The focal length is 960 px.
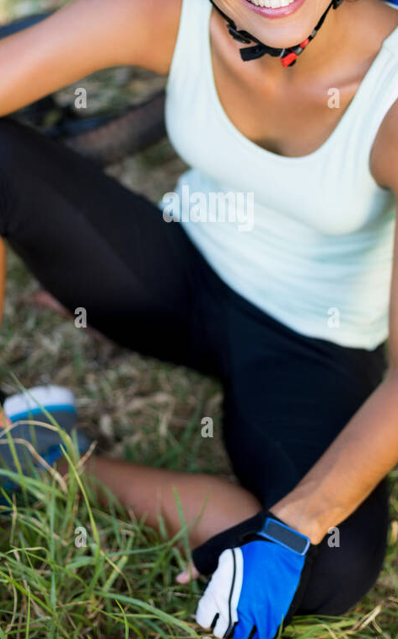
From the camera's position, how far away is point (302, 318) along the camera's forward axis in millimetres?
2440

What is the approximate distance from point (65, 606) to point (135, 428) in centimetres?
83

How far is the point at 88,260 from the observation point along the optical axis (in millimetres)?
2471

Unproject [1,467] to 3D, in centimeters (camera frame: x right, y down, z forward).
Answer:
(-49, 37, 243)

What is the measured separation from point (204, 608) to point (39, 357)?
1284mm

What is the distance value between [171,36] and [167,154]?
1560 millimetres

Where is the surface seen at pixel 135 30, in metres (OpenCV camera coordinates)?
(-0.15, -0.68, 2.22)

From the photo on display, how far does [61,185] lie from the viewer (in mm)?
2397

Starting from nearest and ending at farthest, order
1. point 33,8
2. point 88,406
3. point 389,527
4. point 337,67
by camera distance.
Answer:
point 337,67 → point 389,527 → point 88,406 → point 33,8

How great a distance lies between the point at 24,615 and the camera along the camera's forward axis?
85.7 inches

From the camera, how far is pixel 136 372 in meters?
3.08

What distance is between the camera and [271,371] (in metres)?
2.43

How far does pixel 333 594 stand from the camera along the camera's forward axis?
2204 mm

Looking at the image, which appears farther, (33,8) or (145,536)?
(33,8)

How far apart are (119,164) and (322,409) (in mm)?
1644

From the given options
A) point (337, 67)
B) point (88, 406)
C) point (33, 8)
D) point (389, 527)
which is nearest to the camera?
point (337, 67)

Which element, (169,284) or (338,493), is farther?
(169,284)

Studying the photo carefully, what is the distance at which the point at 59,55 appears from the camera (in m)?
2.22

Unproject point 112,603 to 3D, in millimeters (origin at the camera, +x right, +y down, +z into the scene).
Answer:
(-201, 657, 2286)

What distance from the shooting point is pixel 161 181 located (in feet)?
12.1

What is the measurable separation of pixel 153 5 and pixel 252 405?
1.00 meters

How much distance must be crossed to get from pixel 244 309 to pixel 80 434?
1.83ft

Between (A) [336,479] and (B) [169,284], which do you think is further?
(B) [169,284]
